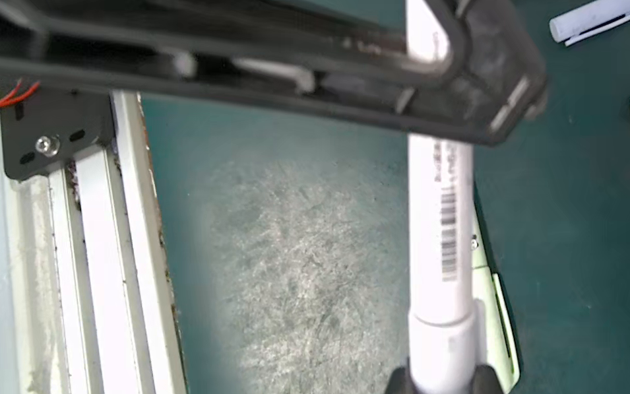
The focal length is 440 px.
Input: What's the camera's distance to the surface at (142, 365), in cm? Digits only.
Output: 30.3
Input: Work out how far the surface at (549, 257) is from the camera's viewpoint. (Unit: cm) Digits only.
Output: 21.9
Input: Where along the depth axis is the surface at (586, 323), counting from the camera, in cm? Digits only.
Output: 20.8
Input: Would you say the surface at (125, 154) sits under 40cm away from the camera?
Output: yes
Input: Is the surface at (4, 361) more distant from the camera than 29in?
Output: no
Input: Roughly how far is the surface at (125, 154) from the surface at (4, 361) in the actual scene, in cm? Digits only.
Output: 12.6
